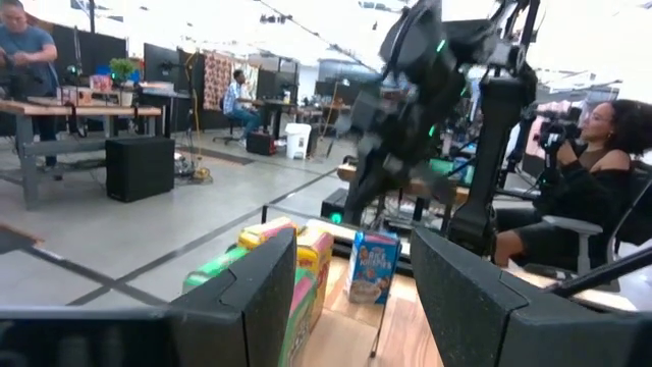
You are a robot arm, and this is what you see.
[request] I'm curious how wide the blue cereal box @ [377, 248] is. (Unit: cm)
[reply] 7.7 centimetres
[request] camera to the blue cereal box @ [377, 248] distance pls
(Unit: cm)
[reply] 56.3 centimetres
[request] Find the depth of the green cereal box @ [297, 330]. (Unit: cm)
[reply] 30.2 centimetres
